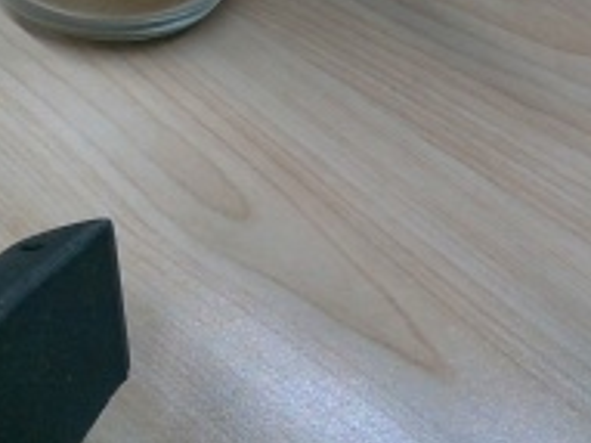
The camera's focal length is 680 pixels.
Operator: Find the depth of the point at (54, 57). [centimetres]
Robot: 18.2 centimetres
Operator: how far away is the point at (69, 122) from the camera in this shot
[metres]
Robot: 0.170 metres
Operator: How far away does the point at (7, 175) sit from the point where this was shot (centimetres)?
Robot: 15.8 centimetres
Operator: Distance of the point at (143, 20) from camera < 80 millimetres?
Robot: no
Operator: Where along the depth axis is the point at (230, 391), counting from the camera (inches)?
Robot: 5.3 inches
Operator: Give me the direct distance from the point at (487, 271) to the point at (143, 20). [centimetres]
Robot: 11.1 centimetres
